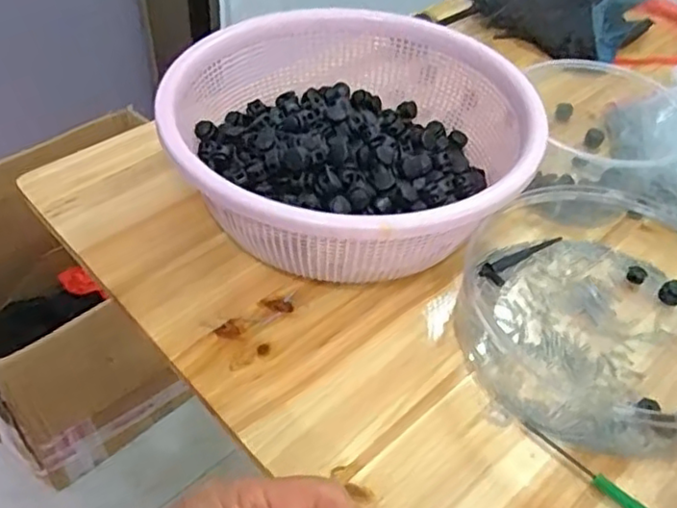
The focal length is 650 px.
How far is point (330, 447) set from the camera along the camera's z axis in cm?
39.8

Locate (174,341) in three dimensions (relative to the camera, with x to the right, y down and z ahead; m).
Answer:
(-0.112, 0.060, 0.444)

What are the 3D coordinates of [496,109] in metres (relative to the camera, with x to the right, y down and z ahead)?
(0.148, -0.136, 0.616)

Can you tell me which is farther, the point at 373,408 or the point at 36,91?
the point at 36,91

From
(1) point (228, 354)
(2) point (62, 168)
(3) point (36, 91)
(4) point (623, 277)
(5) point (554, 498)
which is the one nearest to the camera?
(5) point (554, 498)

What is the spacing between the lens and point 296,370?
43.3cm

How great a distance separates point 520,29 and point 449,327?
0.472 metres

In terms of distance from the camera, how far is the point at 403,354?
0.449m

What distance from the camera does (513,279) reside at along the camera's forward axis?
49.3cm

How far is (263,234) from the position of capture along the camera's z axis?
0.433 metres

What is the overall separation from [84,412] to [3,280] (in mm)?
427

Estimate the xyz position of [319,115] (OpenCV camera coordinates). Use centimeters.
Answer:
(-1.5, -11.1, 52.6)

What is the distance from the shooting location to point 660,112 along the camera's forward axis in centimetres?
58.4

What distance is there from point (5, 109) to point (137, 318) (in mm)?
1000

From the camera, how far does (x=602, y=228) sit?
54.8cm

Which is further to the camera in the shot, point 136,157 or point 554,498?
point 136,157

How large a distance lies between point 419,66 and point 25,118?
0.926m

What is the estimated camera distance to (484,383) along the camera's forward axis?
17.07 inches

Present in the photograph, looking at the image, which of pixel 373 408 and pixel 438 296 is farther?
pixel 438 296

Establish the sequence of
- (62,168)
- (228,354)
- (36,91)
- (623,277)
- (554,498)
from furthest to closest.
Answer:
(36,91) → (62,168) → (623,277) → (228,354) → (554,498)

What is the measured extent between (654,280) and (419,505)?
0.265 m

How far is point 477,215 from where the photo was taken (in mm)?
404
